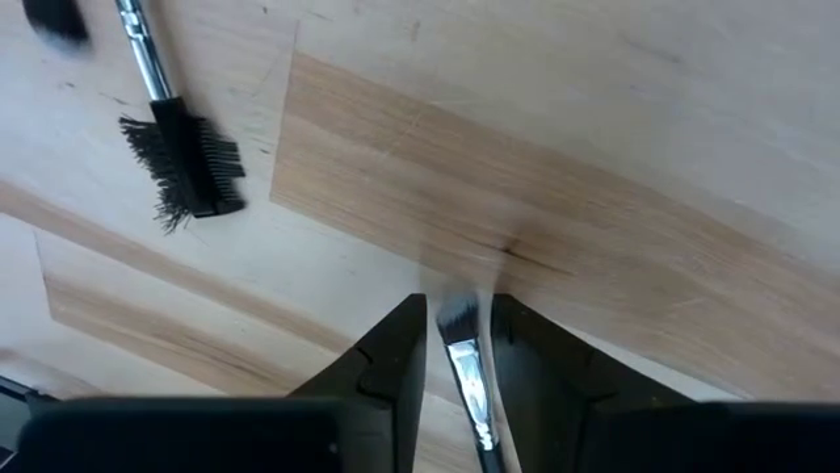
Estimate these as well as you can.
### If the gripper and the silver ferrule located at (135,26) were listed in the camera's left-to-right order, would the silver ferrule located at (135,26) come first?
yes

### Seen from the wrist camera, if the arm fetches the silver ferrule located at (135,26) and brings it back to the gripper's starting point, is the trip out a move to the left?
yes

